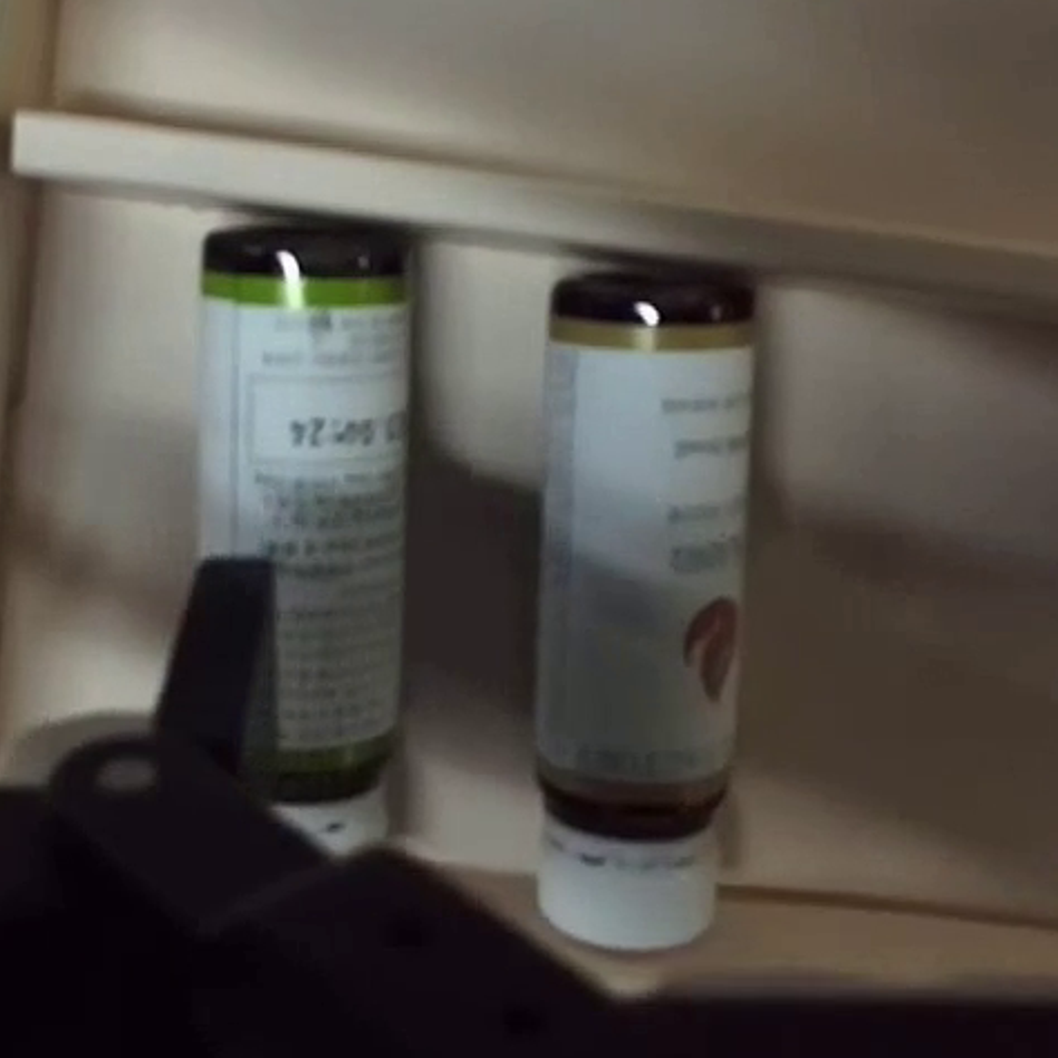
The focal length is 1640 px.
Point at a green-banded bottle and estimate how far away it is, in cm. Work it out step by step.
Position in the image: (333, 411)
Endpoints: (199, 535), (405, 535)
Apparent size = 405 - 199 = 206 px
Physical size ≈ 2.4 cm
Distance from the camera = focal length * physical size / apparent size = 1640 * 2.4 / 206 = 19.1 cm
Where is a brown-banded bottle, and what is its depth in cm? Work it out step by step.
Position in the image: (639, 545)
Endpoints: (625, 949), (653, 271)
Apparent size = sqrt((653 - 625)^2 + (949 - 271)^2) = 679 px
Physical size ≈ 8.1 cm
Distance from the camera = focal length * physical size / apparent size = 1640 * 8.1 / 679 = 19.6 cm
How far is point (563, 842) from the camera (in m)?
0.196
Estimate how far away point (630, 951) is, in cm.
20.3
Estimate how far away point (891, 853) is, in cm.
22.1
